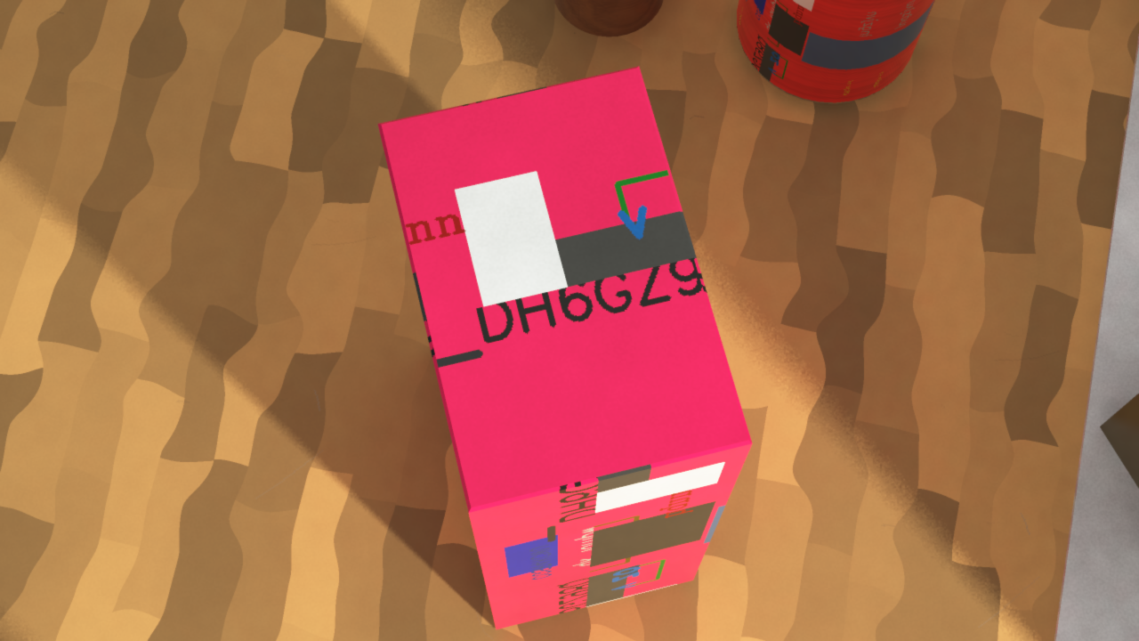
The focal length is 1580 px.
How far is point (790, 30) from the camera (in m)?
0.53
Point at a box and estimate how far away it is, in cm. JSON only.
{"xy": [569, 341], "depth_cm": 36.2}
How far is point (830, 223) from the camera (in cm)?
55.4
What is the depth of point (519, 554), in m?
0.40
